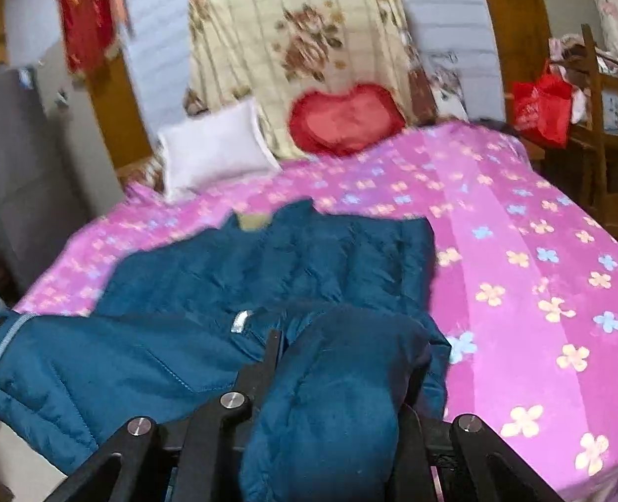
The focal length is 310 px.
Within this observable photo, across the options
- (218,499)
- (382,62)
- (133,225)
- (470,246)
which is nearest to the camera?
(218,499)

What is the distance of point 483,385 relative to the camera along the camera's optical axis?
0.737 ft

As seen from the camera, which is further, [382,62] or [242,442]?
[382,62]

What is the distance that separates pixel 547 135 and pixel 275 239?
109.6 centimetres

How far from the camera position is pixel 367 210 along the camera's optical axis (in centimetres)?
58.9

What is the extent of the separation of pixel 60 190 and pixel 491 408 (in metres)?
1.945

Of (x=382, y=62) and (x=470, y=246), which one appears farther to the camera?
(x=382, y=62)

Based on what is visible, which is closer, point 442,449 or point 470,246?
point 442,449

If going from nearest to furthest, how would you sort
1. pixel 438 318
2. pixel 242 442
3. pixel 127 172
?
pixel 242 442
pixel 438 318
pixel 127 172

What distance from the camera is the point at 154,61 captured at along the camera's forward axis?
1183 mm

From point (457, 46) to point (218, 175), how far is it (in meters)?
1.147

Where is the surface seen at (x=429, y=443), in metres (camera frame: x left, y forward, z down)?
(-0.033, 0.065, 0.051)

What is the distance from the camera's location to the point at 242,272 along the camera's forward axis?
14.00 inches

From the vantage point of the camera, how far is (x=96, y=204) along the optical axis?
165.8 centimetres

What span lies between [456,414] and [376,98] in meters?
1.200

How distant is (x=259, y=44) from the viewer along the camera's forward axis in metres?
1.030

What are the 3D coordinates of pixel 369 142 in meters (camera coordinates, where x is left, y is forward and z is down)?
(-0.228, 1.081, -0.409)

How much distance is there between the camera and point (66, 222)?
132.4 cm

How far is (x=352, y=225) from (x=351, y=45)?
100.6 centimetres

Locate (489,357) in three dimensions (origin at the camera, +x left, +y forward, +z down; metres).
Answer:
(-0.177, 0.247, 0.101)

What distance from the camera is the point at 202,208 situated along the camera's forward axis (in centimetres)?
84.0

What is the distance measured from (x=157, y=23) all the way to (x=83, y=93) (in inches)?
25.89

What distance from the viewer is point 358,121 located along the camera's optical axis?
1.095m
